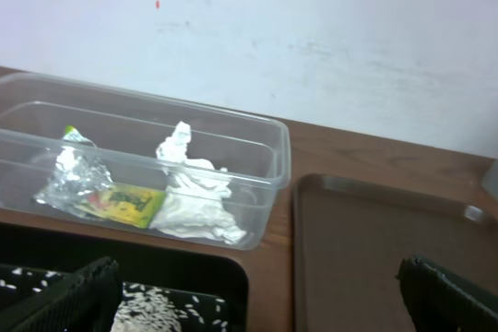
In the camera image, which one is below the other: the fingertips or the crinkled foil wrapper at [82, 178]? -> the fingertips
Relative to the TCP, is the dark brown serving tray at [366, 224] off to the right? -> yes
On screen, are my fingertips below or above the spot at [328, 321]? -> above
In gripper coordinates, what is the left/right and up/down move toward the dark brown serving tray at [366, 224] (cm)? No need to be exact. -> right: 14 cm, then down: 16 cm
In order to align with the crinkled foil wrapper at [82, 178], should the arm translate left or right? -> left
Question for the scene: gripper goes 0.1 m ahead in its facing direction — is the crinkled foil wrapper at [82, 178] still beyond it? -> yes
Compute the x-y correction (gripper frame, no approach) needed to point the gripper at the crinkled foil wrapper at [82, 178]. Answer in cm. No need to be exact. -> left: 15 cm, then down: 5 cm
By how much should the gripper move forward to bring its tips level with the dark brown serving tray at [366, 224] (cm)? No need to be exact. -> 24 cm
